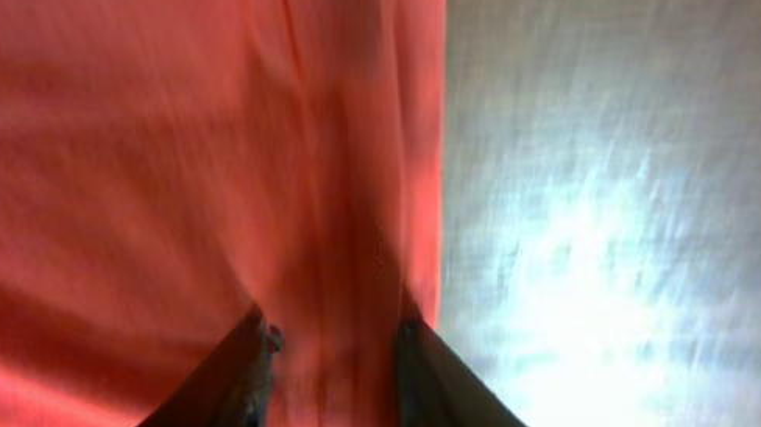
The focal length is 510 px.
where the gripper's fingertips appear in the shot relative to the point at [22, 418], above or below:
above
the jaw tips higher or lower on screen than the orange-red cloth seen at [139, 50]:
lower
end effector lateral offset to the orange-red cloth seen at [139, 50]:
2.8 centimetres to the left
